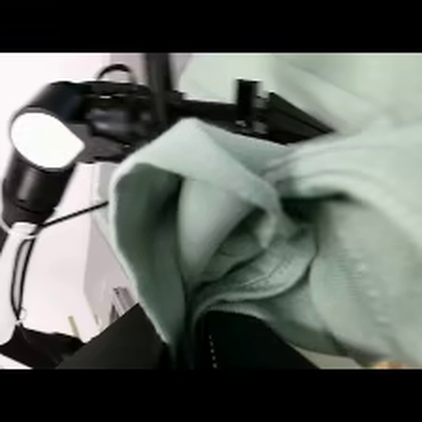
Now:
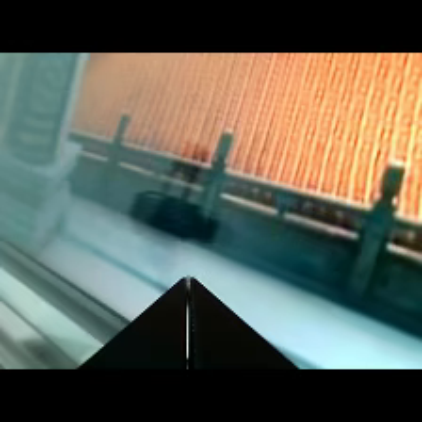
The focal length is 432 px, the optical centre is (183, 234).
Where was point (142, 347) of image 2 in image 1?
on the gripper
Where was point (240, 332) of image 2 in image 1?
on the gripper
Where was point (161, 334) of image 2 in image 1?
on the gripper
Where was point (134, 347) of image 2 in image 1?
on the gripper
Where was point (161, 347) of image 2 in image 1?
on the gripper
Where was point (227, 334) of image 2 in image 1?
on the gripper
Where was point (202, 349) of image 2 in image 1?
on the gripper
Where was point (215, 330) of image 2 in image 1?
on the gripper
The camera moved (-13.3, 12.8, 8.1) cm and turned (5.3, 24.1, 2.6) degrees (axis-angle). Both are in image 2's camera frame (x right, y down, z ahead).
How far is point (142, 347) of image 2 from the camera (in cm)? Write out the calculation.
Match in image 1: it moves with the camera, so can't triangulate
Estimated depth ≈ 13.0 cm
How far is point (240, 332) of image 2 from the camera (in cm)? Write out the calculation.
Match in image 1: it moves with the camera, so can't triangulate
Estimated depth ≈ 14.1 cm
